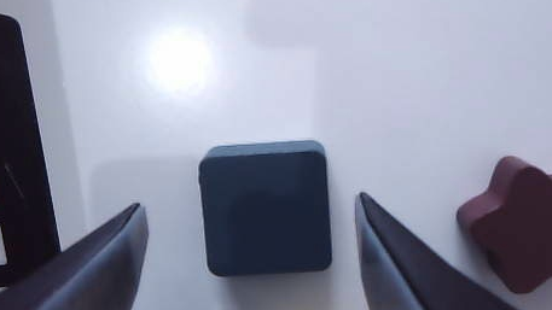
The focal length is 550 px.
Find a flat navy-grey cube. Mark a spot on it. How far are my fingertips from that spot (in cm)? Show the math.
Where the fingertips would meet: pixel (249, 214), depth ≈ 13.7 cm
Flat navy-grey cube: pixel (265, 209), depth ≈ 13.6 cm
Forward = object depth - fingertip depth = 13.6 - 13.7 = -0.1 cm
Right of the fingertips ≈ 0.4 cm
Down from the fingertips ≈ -0.1 cm
Total distance = √(forward² + right² + down²) = √((-0.1)² + 0.4² + (-0.1)²) = 0.4 cm
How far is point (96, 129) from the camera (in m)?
0.15
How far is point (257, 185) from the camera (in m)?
0.14
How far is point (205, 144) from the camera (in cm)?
15.1
